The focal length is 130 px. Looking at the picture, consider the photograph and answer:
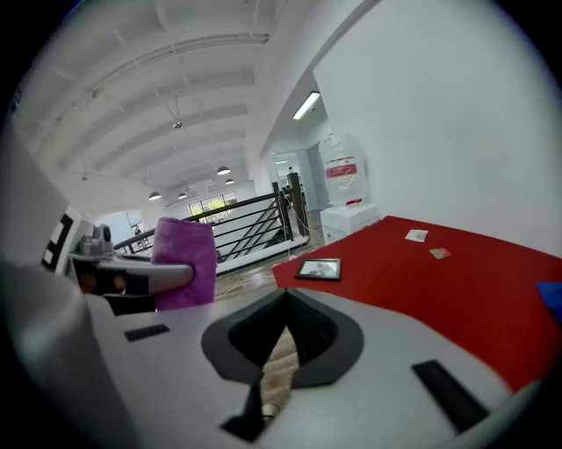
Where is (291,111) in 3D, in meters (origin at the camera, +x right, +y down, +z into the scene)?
(0.129, -1.720, 1.689)

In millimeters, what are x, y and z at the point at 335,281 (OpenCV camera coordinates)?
(165, 187, 384)

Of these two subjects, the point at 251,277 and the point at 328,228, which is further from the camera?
the point at 251,277

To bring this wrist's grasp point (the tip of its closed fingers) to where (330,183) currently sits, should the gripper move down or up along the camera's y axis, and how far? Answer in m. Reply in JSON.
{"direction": "up", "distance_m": 0.305}

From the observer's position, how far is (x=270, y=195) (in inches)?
87.41

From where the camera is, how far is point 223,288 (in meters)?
1.75

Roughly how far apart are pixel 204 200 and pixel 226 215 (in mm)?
3425

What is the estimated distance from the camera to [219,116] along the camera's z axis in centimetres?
310.5

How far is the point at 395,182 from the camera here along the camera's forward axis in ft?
2.06

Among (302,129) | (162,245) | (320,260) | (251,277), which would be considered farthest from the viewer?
(302,129)

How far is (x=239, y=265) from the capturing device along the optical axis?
7.368 ft

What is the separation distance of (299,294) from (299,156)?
5.19 meters

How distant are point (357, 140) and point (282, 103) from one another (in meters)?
1.48

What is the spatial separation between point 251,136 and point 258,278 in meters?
3.96

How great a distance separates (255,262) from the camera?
2277mm

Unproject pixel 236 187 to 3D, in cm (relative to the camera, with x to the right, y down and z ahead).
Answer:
(-196.3, -150.6, 527.5)

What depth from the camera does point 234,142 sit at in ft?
14.90

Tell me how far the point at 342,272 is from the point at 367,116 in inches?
37.22

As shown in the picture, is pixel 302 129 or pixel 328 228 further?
pixel 302 129

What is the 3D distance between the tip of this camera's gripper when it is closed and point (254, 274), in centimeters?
206.1

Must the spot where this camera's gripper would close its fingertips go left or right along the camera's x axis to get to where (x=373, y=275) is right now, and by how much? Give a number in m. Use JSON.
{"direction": "right", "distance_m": 0.290}

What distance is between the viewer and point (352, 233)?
665 mm

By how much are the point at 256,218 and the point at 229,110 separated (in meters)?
3.45

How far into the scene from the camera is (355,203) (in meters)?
0.77

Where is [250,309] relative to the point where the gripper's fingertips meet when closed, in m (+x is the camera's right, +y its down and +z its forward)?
(-0.013, -0.001, -0.036)

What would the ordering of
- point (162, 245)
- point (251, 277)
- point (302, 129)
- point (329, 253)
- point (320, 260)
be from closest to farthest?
point (162, 245) → point (320, 260) → point (329, 253) → point (251, 277) → point (302, 129)

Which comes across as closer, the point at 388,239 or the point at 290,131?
the point at 388,239
